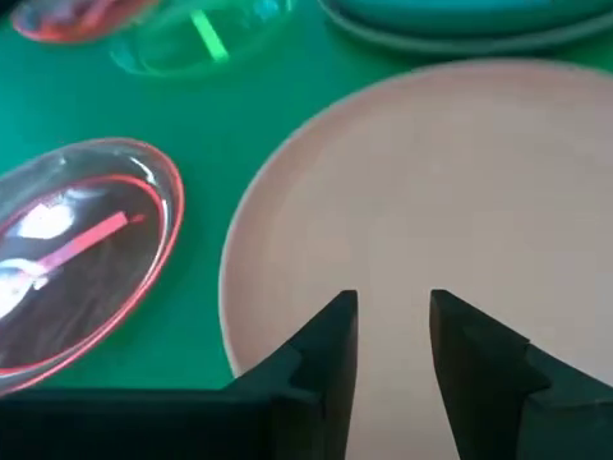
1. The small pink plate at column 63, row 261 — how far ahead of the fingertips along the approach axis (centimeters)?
9.6 cm
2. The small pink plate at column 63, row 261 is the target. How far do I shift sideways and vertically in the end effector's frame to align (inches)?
6.3 in left / 1.2 in down
